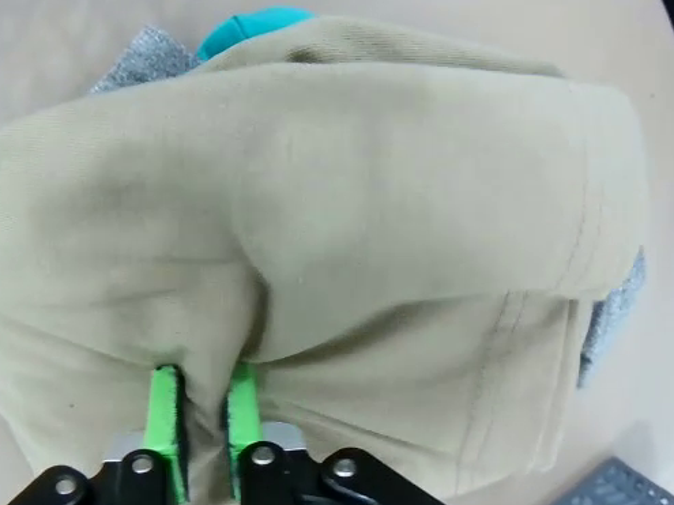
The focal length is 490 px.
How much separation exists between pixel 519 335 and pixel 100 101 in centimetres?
13.7

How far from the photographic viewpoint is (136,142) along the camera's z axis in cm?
10.6

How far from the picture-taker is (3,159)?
10.6 centimetres

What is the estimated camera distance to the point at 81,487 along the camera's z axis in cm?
8.0

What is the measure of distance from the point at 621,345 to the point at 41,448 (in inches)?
11.28

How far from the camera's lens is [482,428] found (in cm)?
15.9

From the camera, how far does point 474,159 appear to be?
110mm

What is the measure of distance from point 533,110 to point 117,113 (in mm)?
100

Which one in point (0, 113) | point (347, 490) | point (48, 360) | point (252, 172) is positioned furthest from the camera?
point (0, 113)

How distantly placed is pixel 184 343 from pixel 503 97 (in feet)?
0.335

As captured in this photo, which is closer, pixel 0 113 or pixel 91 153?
pixel 91 153

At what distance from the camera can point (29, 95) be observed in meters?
0.155

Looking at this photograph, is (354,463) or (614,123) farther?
(614,123)

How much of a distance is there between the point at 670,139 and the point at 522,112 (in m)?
0.187

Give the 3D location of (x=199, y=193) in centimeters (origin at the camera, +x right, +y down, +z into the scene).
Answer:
(-3.2, -1.4, 11.1)

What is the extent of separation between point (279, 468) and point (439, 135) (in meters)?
0.080

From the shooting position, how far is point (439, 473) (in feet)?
0.535

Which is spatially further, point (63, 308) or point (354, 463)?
point (63, 308)

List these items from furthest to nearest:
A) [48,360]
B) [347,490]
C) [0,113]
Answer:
[0,113], [48,360], [347,490]

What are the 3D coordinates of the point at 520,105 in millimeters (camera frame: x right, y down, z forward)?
(45, -36, 112)

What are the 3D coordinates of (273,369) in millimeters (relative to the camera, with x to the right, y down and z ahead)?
(-18, 34, 138)

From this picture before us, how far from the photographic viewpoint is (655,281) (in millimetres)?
244

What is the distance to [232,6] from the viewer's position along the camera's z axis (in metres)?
0.168
